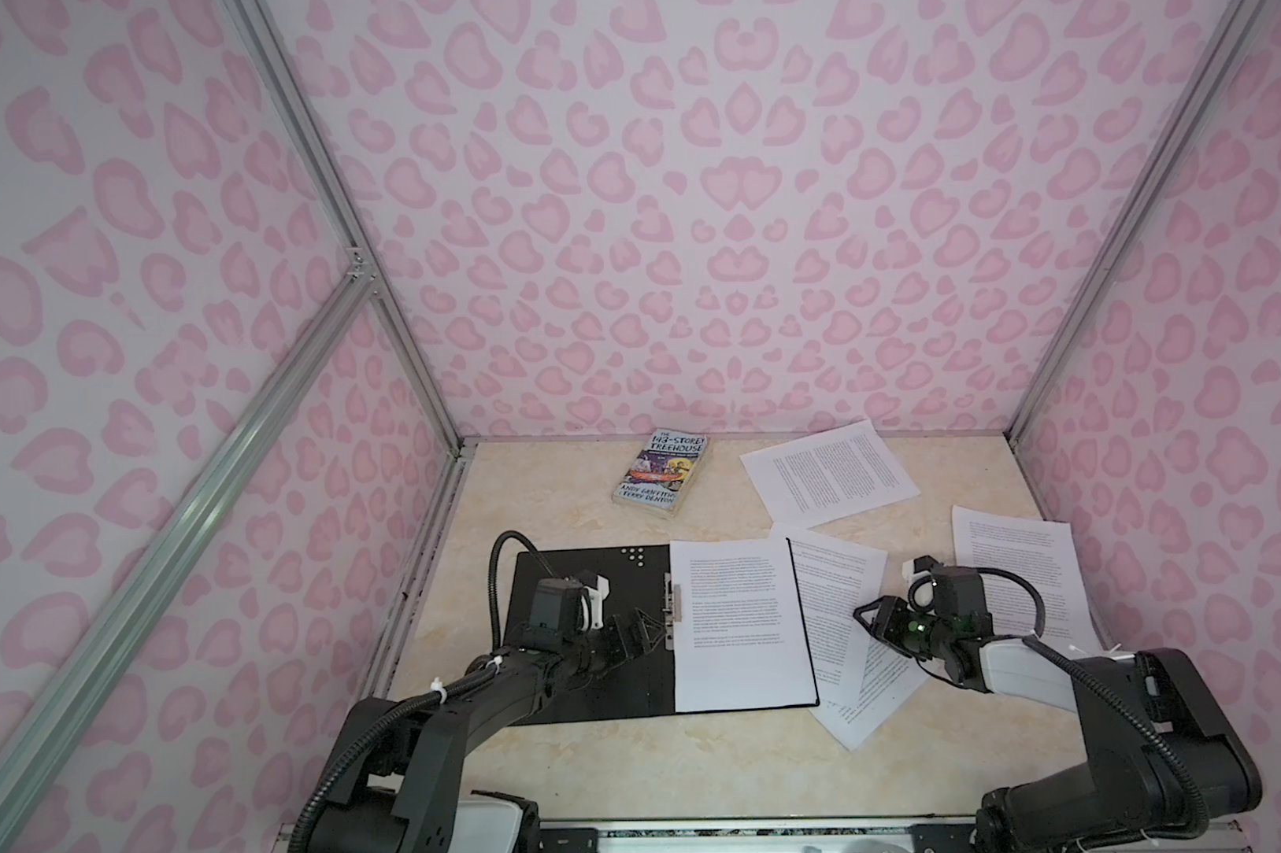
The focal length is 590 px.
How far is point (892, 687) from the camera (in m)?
0.89
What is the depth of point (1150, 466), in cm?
91.9
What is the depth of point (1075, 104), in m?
0.80
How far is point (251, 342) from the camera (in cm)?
73.7
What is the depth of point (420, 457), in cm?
116.2
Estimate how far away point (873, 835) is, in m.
0.78
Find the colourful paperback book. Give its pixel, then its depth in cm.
(657, 476), 113.3 cm
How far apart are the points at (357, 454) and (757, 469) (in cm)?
70.8
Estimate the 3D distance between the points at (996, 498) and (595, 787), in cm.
87.7
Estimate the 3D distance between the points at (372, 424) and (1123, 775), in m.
1.10
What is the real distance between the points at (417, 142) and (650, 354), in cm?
47.8
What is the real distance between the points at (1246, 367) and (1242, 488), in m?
0.15
